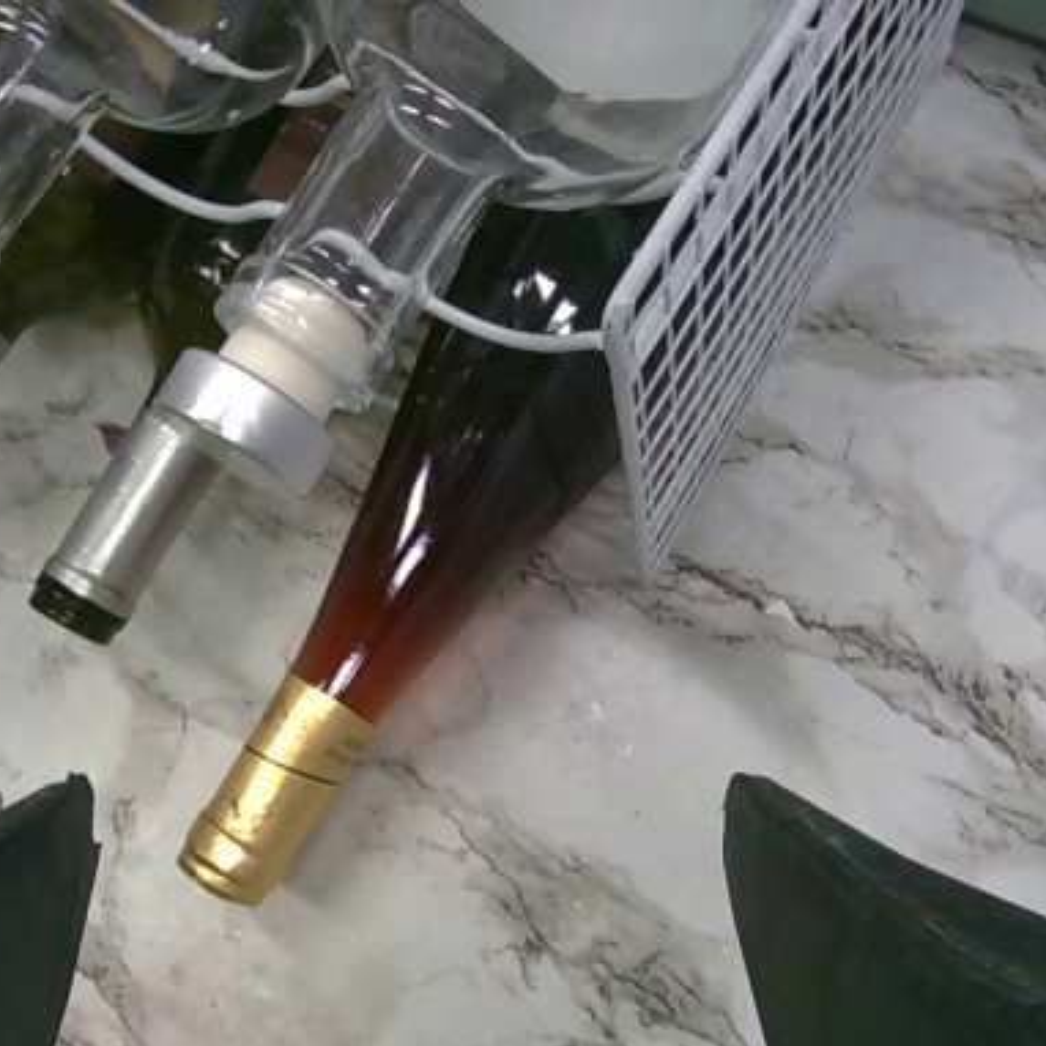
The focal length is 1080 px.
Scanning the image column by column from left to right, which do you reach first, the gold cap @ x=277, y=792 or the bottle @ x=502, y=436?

the gold cap

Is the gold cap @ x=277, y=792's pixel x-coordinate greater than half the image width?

no

